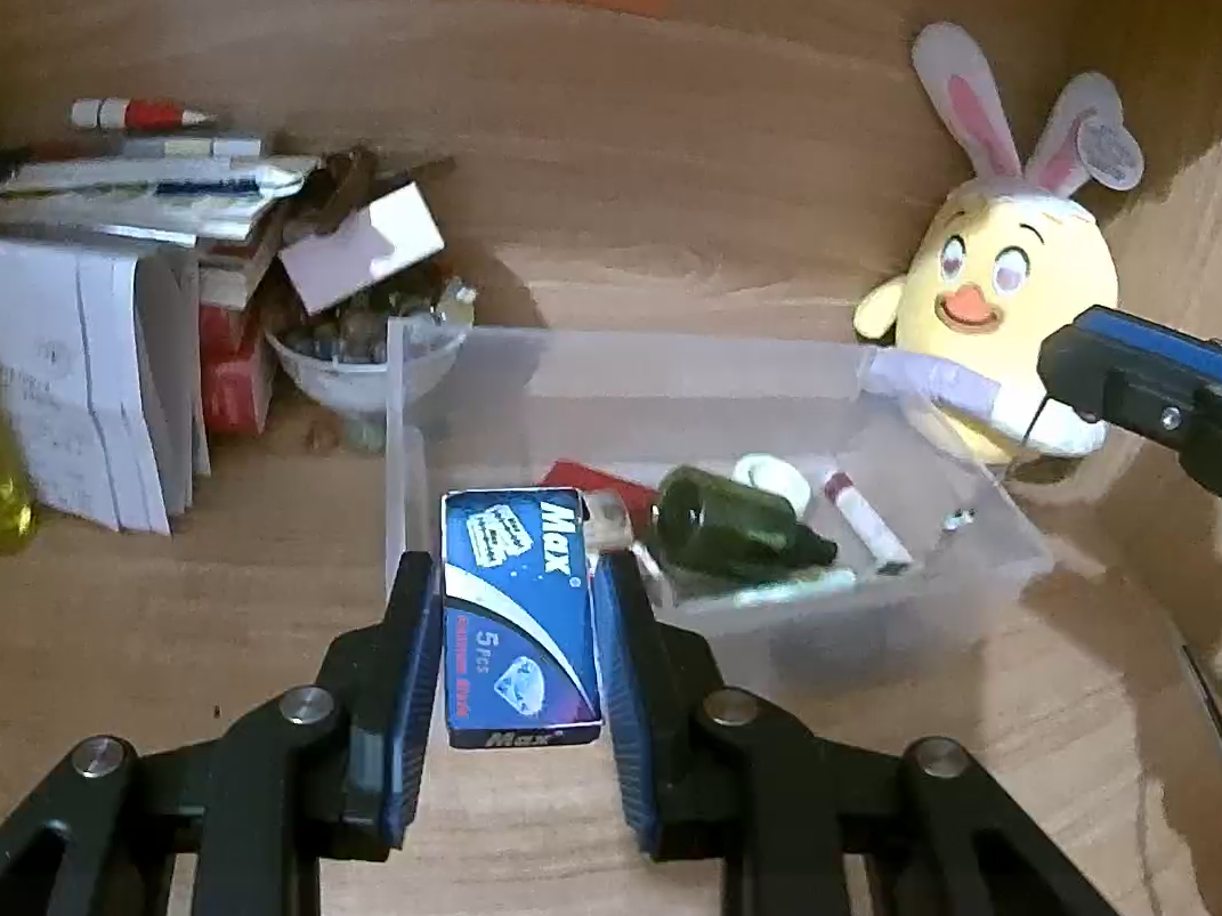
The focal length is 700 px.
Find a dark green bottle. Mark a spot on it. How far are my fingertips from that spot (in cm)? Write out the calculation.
Where the fingertips would meet: at (519, 580), depth ≈ 13.1 cm
Dark green bottle: at (714, 527), depth ≈ 26.6 cm
Ahead = object depth − fingertip depth = 26.6 − 13.1 = 13.5 cm
Right of the fingertips ≈ 7.7 cm
Down from the fingertips ≈ 1.6 cm
Total distance = √(ahead² + right² + down²) = √(13.5² + 7.7² + 1.6²) = 15.6 cm
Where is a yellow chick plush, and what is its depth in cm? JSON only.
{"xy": [1012, 259], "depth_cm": 32.3}
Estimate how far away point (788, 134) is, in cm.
38.2
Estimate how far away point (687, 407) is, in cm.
34.4
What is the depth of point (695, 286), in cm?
43.5
